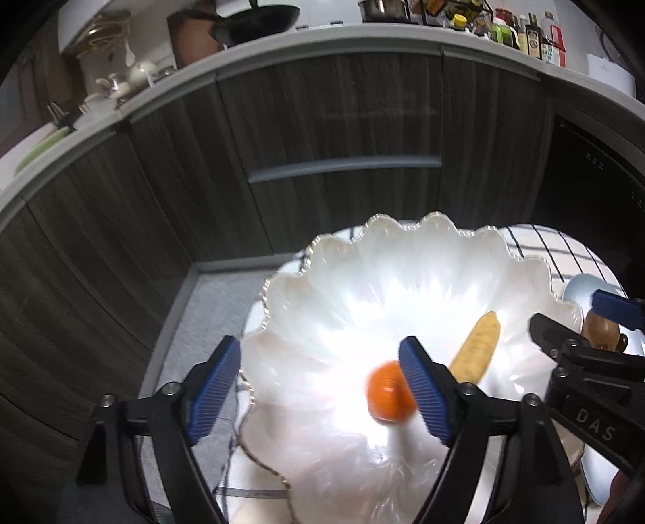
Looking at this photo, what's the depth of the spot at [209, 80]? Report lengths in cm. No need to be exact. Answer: 47 cm
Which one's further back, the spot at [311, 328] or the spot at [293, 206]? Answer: the spot at [293, 206]
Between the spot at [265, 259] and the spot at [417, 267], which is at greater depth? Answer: the spot at [265, 259]
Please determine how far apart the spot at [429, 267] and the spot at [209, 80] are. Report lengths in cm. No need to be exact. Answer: 70 cm
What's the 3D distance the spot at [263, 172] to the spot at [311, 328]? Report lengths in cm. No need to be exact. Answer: 63 cm
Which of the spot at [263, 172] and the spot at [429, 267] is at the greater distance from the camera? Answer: the spot at [263, 172]
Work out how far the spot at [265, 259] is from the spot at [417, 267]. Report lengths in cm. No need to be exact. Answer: 80 cm
